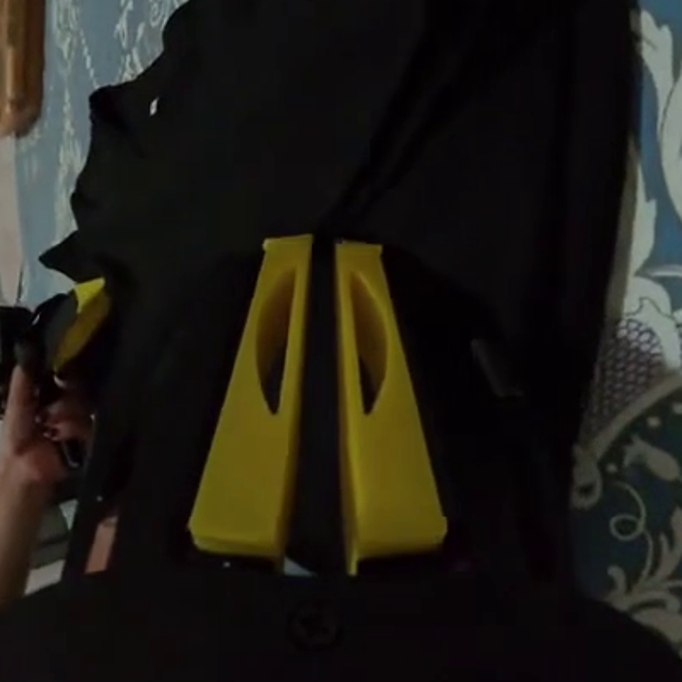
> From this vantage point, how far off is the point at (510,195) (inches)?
The estimated depth of the point at (510,195) from the camera is 5.1 inches.
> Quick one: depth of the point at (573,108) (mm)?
The point at (573,108) lies at roughly 111 millimeters from the camera.
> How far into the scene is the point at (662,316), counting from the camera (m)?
From the lens, the point at (662,316) is about 0.117 meters away.
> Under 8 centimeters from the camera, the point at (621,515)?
No.
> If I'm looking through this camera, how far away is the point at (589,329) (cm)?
Looking through the camera, the point at (589,329) is about 12.6 centimeters away.
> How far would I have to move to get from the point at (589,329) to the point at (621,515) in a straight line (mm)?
The distance from the point at (589,329) to the point at (621,515) is 64 millimeters.
